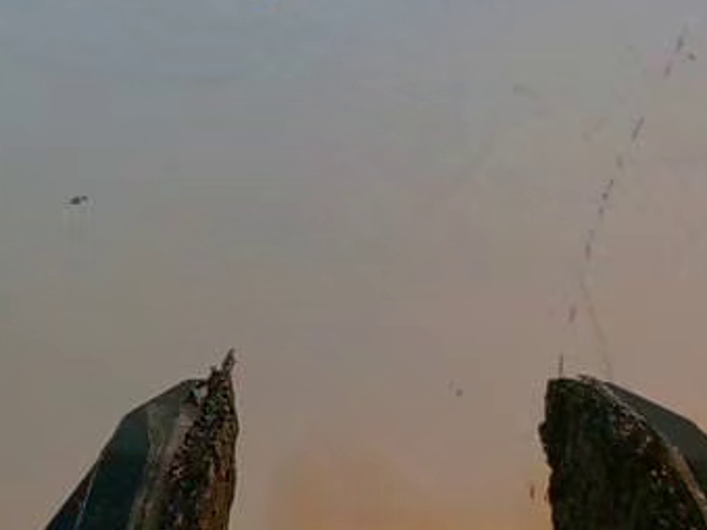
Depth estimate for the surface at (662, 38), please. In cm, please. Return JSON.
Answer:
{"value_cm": 16.8}
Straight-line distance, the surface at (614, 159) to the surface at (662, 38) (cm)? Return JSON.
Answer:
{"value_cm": 2.5}
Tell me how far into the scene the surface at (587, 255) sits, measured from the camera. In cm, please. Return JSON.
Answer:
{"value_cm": 16.6}
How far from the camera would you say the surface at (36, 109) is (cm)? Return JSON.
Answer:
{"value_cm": 16.4}
